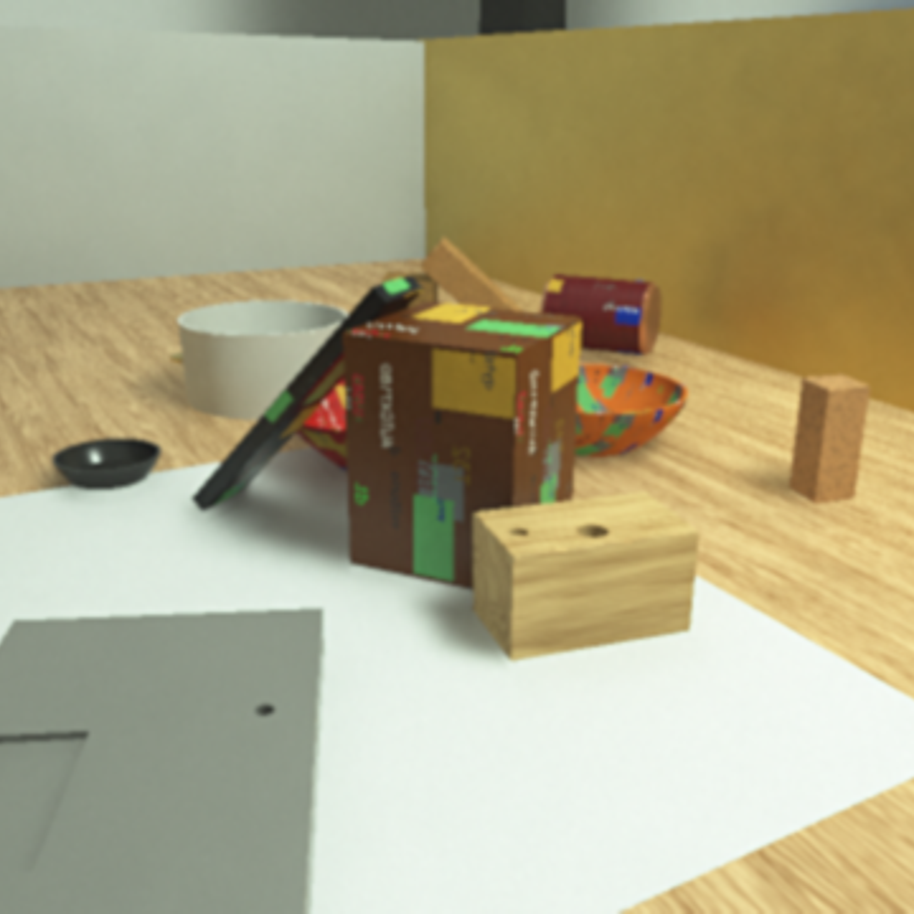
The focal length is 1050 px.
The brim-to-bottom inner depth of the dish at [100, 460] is 0.013 meters.
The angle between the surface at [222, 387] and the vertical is 3 degrees.
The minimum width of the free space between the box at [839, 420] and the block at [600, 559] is 0.181 meters.
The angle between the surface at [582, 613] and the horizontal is 90 degrees.
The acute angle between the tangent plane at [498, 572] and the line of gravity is 0 degrees.
